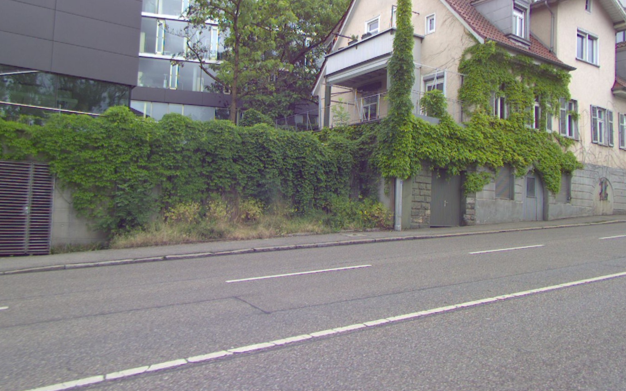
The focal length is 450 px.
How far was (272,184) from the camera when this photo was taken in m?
13.8

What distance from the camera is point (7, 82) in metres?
15.7

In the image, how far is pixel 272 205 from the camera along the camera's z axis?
47.2 feet

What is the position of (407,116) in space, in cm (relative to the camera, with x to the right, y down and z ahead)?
(318, -258, 1567)

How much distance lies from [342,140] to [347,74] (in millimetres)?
8542

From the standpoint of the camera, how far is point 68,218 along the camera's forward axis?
1099cm

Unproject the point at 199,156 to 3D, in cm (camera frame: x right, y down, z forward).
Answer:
(-327, -108, 1273)

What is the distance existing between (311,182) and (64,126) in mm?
7661

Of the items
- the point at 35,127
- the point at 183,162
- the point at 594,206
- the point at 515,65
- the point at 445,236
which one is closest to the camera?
the point at 35,127

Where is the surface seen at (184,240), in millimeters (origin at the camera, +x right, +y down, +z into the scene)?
(-3235, 1088, 11197)

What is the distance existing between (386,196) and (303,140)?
3341 mm

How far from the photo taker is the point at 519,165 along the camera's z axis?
20.0 meters

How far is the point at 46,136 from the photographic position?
1043cm

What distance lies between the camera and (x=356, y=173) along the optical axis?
16.2 m

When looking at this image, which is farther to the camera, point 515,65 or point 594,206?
point 594,206

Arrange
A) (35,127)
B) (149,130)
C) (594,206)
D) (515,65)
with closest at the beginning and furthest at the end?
(35,127) → (149,130) → (515,65) → (594,206)

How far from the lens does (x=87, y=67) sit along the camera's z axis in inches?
610

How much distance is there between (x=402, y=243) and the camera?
11801 mm

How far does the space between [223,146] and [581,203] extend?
733 inches

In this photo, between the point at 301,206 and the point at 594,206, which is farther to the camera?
the point at 594,206

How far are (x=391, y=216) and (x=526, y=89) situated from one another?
380 inches

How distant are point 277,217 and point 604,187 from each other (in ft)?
62.5

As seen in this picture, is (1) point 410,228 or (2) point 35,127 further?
(1) point 410,228
